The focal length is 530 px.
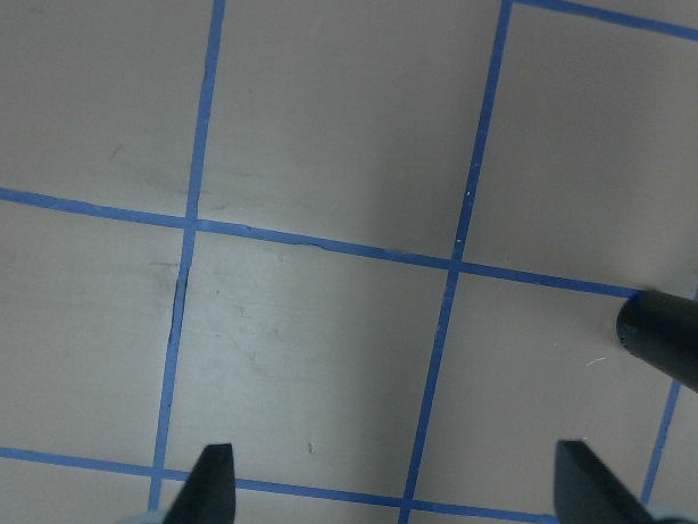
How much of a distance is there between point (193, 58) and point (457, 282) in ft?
0.99

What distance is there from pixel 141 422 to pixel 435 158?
362mm

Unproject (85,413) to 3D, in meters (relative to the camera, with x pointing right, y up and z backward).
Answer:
(-0.242, -0.139, -0.484)

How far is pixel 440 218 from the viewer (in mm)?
476

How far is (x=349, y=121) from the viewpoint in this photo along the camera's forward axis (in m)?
0.46

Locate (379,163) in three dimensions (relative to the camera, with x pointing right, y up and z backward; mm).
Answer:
(27, 88, -466)

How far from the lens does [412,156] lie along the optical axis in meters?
0.47

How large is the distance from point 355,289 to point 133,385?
0.727 feet

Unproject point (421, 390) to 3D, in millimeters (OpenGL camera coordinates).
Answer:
(69, -122, -499)

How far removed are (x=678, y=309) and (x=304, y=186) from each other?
1.096 feet

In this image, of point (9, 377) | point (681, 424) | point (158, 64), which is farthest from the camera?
point (681, 424)

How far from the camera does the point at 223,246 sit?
1.539ft

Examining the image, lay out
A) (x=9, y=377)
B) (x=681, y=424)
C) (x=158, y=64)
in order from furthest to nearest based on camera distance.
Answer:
(x=681, y=424) > (x=9, y=377) > (x=158, y=64)

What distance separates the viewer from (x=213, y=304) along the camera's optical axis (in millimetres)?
476

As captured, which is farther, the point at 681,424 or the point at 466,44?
the point at 681,424

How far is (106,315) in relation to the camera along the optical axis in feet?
1.55

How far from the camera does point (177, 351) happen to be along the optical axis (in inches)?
18.92

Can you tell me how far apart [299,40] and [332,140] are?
0.09 meters

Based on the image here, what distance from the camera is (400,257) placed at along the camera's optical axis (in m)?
0.48

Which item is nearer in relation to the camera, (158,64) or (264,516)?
(158,64)

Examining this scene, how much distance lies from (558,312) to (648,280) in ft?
0.30

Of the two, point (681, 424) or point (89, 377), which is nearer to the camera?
point (89, 377)

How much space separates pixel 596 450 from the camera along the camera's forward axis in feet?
1.70
